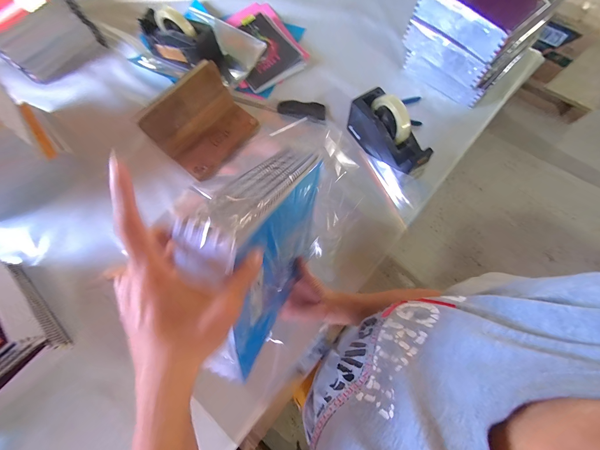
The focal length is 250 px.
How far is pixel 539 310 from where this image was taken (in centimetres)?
20.1

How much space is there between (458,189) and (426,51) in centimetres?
97.3

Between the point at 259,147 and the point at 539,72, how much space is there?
1.886 m

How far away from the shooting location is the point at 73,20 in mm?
652

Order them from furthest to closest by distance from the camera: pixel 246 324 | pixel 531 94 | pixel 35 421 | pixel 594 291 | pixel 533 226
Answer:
1. pixel 531 94
2. pixel 533 226
3. pixel 35 421
4. pixel 246 324
5. pixel 594 291

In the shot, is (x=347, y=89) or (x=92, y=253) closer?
(x=92, y=253)

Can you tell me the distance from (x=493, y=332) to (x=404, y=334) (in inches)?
2.96

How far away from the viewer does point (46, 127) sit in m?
0.604

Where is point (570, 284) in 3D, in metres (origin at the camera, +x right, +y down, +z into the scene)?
(0.219, 0.048, 0.204)

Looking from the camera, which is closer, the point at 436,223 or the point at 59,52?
the point at 59,52

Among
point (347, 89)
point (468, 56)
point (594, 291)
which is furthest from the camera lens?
point (347, 89)

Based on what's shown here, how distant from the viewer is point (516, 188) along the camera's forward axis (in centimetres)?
138.6

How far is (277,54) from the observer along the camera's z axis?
26.17 inches

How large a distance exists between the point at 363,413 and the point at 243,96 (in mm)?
689

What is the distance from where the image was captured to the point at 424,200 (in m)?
0.521

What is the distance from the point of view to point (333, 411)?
0.243 m

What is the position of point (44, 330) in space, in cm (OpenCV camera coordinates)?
(-46.1, 19.0, 45.6)

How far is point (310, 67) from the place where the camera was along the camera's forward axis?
2.208ft

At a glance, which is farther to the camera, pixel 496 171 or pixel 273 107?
pixel 496 171

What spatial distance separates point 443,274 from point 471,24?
106.7cm

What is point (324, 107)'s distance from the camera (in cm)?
62.8

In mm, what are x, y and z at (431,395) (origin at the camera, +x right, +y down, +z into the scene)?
(104, 135, 199)

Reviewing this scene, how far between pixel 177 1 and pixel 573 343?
114.5cm
